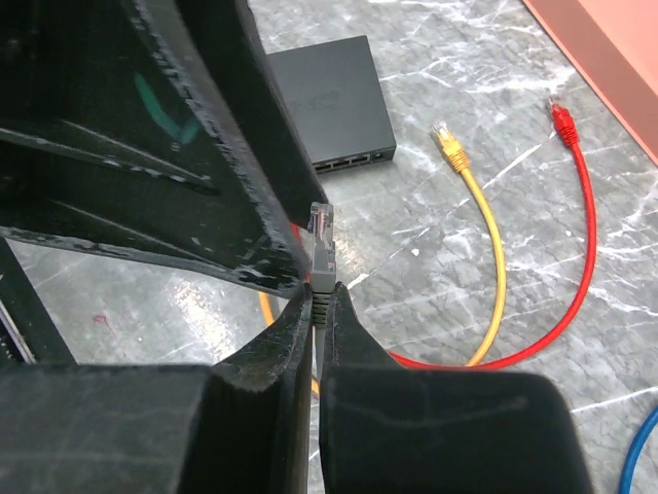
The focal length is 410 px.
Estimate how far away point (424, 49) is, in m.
0.35
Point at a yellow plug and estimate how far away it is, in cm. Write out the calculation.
Pixel: (450, 146)
Opposite edges: (435, 124), (465, 167)
Apparent span = √((465 - 435)² + (167 - 124)²) = 52 px
Actual span ≈ 4.4 cm
Depth = focal length × actual span / apparent span = 410 × 4.4 / 52 = 34.7 cm
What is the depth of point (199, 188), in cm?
9.8
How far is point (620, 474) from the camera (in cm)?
28.0
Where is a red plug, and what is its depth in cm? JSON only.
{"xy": [562, 120], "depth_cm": 32.4}
